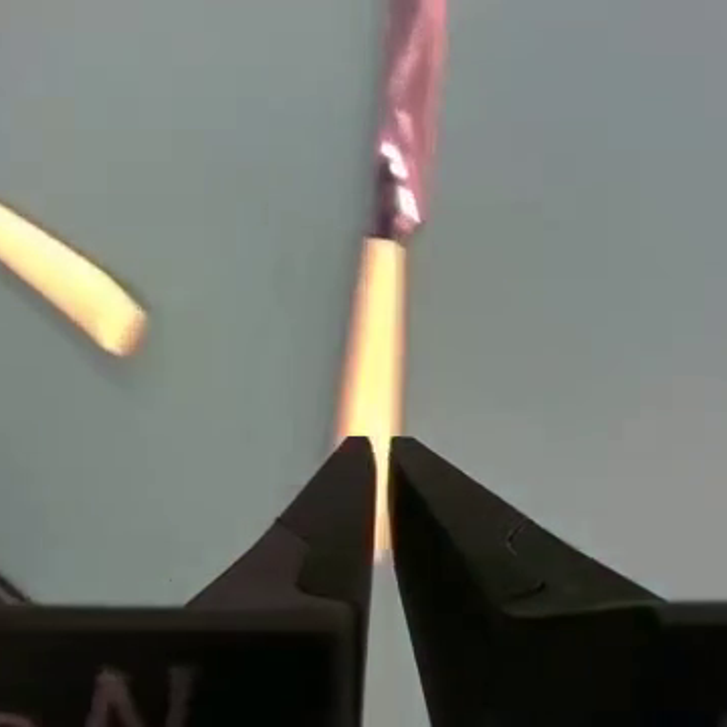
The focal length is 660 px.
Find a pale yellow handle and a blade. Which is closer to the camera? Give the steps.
Pale yellow handle: pixel (79, 289), depth ≈ 22.9 cm
Blade: pixel (410, 69), depth ≈ 19.1 cm
Comparison: 19.1 < 22.9
Answer: blade
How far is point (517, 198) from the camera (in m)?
0.191
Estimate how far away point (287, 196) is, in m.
0.210
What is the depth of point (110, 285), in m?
0.228
